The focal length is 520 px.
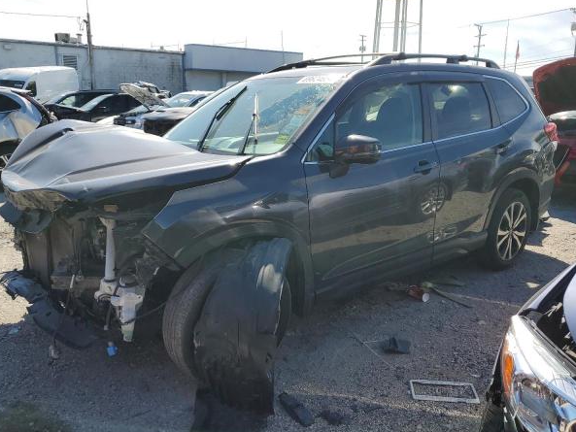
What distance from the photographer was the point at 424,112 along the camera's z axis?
156 inches

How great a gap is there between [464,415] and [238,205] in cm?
168

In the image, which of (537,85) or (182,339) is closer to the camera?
(182,339)

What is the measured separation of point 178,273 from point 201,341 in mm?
454

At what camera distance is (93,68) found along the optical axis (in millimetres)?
28852

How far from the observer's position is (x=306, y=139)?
128 inches

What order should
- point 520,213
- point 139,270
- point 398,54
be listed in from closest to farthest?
point 139,270, point 398,54, point 520,213

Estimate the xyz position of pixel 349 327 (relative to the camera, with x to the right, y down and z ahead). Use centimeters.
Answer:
(45, 83, 384)

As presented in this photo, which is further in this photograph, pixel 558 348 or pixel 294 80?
pixel 294 80

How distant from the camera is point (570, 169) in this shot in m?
7.63

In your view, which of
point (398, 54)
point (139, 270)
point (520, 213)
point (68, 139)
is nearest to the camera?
point (139, 270)

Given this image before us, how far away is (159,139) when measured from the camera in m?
3.48

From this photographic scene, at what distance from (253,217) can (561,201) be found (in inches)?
280

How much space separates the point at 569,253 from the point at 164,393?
4.55 m

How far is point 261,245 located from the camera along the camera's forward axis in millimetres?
2895

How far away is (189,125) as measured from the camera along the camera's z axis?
408cm

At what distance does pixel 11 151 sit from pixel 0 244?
391cm

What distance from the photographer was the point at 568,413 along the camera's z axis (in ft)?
5.14

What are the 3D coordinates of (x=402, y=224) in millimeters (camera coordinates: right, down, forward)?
(821, 63, 3737)

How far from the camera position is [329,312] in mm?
4085

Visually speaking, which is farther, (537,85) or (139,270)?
(537,85)

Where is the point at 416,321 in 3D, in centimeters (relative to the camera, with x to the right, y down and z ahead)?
(97, 80, 395)

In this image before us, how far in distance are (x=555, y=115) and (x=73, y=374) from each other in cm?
788
